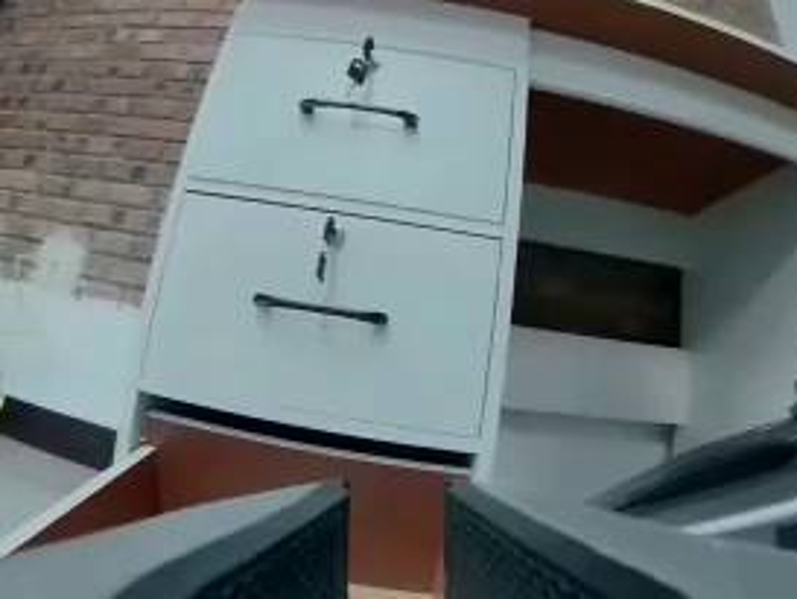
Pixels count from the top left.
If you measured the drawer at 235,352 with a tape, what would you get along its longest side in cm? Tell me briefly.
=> About 29.9 centimeters.
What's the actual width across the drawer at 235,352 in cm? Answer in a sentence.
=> I'd say 18.0 centimeters.
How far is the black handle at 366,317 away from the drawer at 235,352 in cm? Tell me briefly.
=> Looks like 11.8 centimeters.
